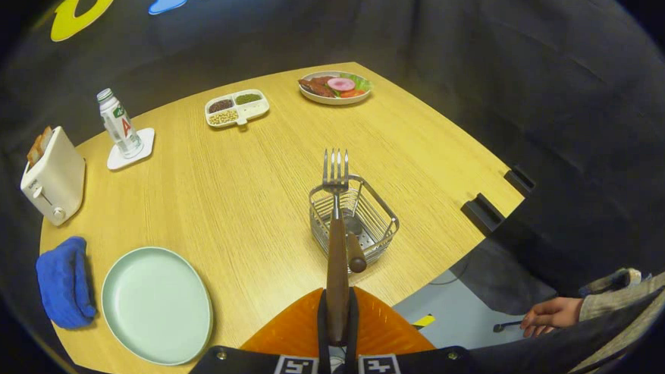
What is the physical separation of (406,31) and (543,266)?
1152 millimetres

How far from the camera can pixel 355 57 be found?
0.786 m

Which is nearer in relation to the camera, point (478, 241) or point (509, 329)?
point (478, 241)

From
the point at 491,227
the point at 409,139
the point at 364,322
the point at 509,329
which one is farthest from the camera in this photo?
the point at 509,329

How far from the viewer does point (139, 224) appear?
12.84 inches

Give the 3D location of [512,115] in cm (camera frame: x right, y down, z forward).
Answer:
(52.7, -24.7, 56.2)

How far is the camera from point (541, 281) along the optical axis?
0.776 meters

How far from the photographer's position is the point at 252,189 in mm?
396

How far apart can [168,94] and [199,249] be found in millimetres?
574

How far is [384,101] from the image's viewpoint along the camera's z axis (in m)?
0.614

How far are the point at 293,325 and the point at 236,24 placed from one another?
76.7 centimetres

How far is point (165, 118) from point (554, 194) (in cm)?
119.1

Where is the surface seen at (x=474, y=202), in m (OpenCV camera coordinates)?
(0.237, 0.029, 0.367)

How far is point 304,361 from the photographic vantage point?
62mm

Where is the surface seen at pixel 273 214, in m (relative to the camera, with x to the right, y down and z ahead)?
(-0.088, 0.046, 0.362)

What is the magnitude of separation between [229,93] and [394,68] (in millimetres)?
583

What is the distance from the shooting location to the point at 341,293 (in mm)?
118

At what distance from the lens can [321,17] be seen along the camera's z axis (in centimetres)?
60.7

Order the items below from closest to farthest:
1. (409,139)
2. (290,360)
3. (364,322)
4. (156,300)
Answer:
(290,360)
(364,322)
(156,300)
(409,139)

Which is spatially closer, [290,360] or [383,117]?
[290,360]

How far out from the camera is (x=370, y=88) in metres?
0.598

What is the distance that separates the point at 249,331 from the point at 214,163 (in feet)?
1.125

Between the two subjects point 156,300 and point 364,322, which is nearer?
point 364,322
